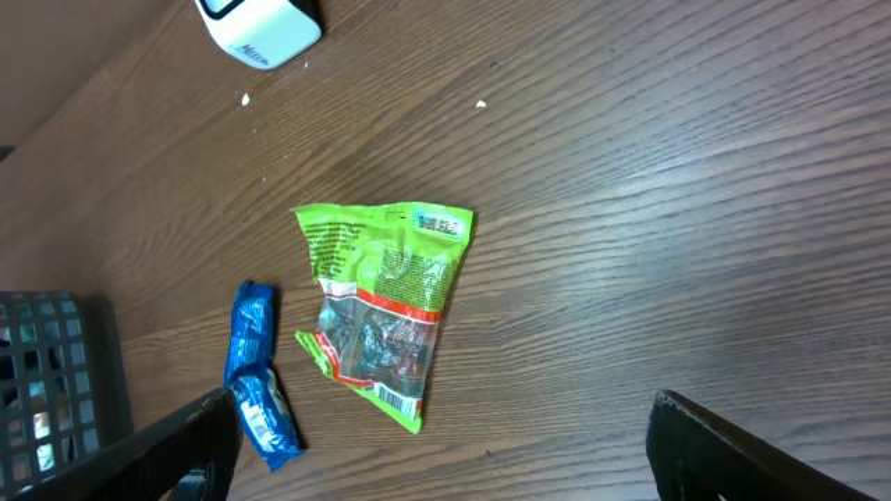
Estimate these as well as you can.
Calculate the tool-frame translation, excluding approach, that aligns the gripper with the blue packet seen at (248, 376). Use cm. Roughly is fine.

19 centimetres to the left, 23 centimetres down.

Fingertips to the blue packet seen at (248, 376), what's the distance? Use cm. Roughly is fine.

About 41 centimetres.

